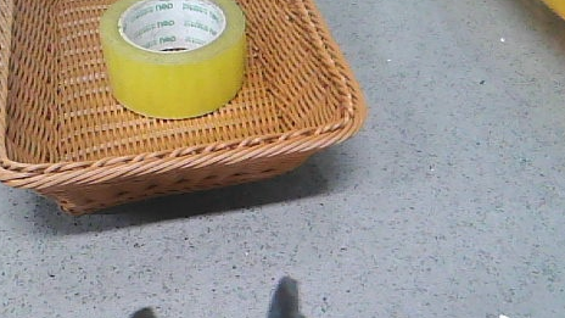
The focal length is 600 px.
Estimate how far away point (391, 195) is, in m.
0.420
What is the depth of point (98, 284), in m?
0.379
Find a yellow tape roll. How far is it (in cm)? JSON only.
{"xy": [172, 40], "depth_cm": 50.7}
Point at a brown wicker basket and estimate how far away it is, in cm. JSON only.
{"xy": [59, 138], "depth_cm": 45.2}
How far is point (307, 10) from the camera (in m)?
0.453
